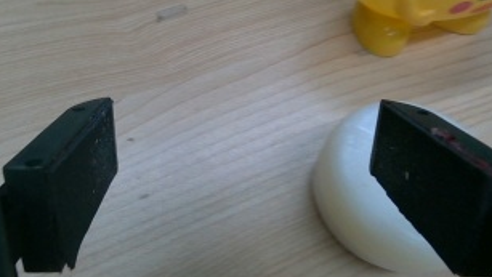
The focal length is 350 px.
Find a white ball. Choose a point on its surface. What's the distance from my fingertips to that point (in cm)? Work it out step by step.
Where the fingertips would meet: pixel (239, 122), depth ≈ 11.4 cm
White ball: pixel (366, 223), depth ≈ 12.5 cm
Ahead = object depth - fingertip depth = 12.5 - 11.4 = 1.1 cm
Right of the fingertips ≈ 4.7 cm
Down from the fingertips ≈ 3.7 cm
Straight-line distance = √(ahead² + right² + down²) = √(1.1² + 4.7² + 3.7²) = 6.1 cm
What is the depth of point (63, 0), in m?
0.231
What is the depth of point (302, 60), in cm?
20.6
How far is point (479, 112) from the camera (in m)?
0.188
